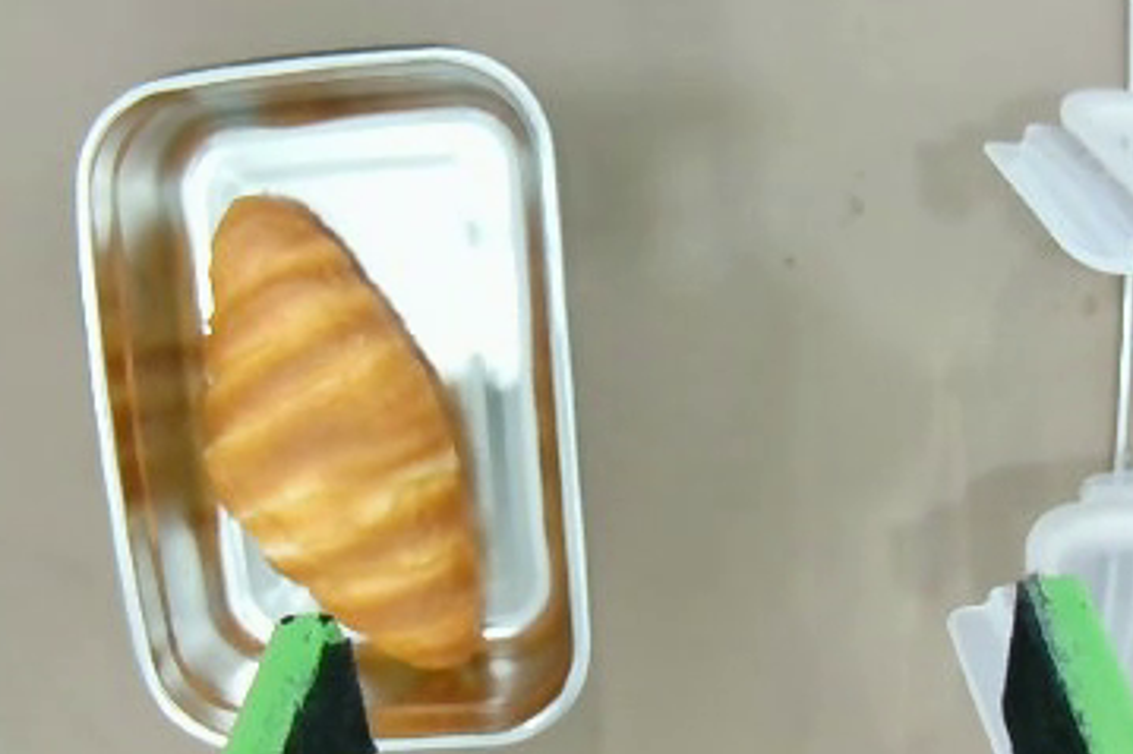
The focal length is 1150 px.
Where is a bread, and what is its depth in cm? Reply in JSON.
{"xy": [336, 462], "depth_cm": 29.6}
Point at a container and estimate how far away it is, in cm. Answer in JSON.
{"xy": [415, 146], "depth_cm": 32.7}
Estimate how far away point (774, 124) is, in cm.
33.4
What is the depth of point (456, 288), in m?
0.334
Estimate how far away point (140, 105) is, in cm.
27.1
